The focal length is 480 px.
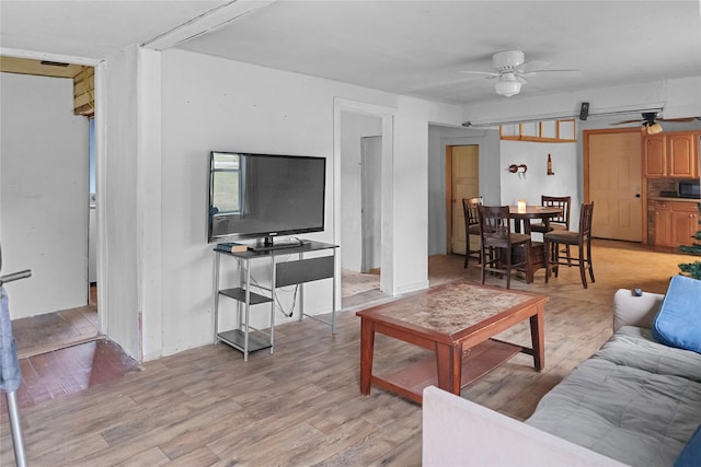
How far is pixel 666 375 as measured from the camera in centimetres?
218

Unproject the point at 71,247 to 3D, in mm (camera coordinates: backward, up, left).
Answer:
(-4648, -138, 2708)

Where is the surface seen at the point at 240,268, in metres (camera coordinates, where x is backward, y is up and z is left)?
(-3.96, -0.29, 0.91)

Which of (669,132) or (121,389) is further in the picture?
(669,132)

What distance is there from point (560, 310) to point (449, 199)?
359 centimetres

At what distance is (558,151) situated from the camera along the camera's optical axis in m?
8.75

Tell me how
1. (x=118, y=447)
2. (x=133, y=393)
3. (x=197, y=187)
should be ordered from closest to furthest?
1. (x=118, y=447)
2. (x=133, y=393)
3. (x=197, y=187)

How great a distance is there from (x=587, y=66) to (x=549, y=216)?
2.20 meters

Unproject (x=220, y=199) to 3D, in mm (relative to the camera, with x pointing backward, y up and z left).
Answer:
(-3562, 253, 966)

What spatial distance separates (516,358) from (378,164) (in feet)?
11.5

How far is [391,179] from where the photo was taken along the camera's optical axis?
17.6 ft

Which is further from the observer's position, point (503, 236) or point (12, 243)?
point (503, 236)

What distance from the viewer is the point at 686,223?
314 inches

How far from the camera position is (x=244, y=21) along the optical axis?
2980 mm

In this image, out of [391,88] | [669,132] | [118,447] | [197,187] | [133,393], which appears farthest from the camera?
[669,132]

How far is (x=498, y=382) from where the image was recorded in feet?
10.0

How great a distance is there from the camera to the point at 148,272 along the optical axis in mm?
3418

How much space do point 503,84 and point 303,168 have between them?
5.77ft

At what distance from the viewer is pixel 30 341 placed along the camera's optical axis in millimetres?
3773

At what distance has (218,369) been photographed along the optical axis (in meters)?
3.30

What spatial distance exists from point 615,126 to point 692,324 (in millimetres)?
7641

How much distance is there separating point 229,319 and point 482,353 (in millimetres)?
2038

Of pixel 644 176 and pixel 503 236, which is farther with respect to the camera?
pixel 644 176
